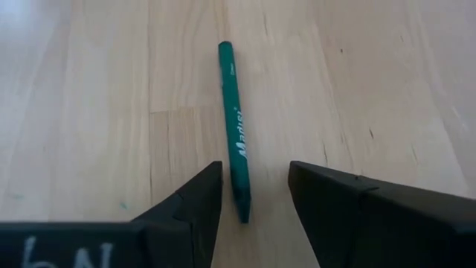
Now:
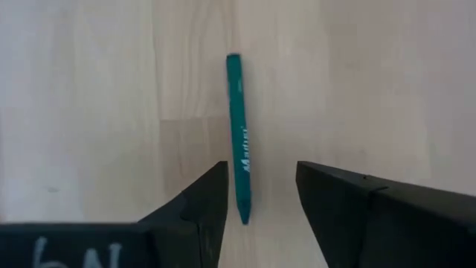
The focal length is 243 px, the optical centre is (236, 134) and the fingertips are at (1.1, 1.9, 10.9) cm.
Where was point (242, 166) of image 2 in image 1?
[238, 150]
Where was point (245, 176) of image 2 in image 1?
[241, 160]
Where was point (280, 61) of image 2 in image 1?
[273, 49]
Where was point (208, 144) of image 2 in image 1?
[200, 132]
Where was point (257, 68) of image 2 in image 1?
[249, 59]
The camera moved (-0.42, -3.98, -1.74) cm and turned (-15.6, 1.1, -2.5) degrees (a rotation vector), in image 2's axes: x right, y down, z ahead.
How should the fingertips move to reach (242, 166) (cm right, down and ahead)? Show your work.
Same point in image 1: (238, 150)
Lens distortion: small
Corrected for the turn = (238, 150) rotated by (15.6, -1.1, 2.5) degrees = (234, 83)
Disparity in y = 83 − 166 = -83 px
Pixels from centre = 83 − 134 = -51 px
Depth = (focal length × move down − pixels from centre × move ahead) / disparity = (243 × (-3.98) − (-51) × (-1.74)) / (-83) = (-967.14 − 88.74) / (-83) = -1055.88 / (-83) = 12.7 cm
Right of the camera = (x − centre x) × depth / focal length = (242 − 236) × 12.7 / 243 = 0.3 cm
Down from the camera = (y − centre y) × depth / focal length = (166 − 134) × 12.7 / 243 = 1.7 cm
Offset = (right, down, depth) − fingertips = (0.3, 1.7, 12.7) − (1.1, 1.9, 10.9) = (-0.8, -0.2, 1.8) cm
Would the fingertips close on that exact spot? no
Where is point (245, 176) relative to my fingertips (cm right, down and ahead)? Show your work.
Same point in image 1: (241, 160)
Lens distortion: small
Corrected for the turn = (241, 160) rotated by (15.6, -1.1, 2.5) degrees = (237, 93)
Disparity in y = 93 − 176 = -83 px
Pixels from centre = 93 − 134 = -41 px
Depth = (focal length × move down − pixels from centre × move ahead) / disparity = (243 × (-3.98) − (-41) × (-1.74)) / (-83) = (-967.14 − 71.34) / (-83) = -1038.48 / (-83) = 12.5 cm
Right of the camera = (x − centre x) × depth / focal length = (245 − 236) × 12.5 / 243 = 0.5 cm
Down from the camera = (y − centre y) × depth / focal length = (176 − 134) × 12.5 / 243 = 2.2 cm
Offset = (right, down, depth) − fingertips = (0.5, 2.2, 12.5) − (1.1, 1.9, 10.9) = (-0.6, 0.3, 1.6) cm
Would the fingertips close on that exact spot? maybe
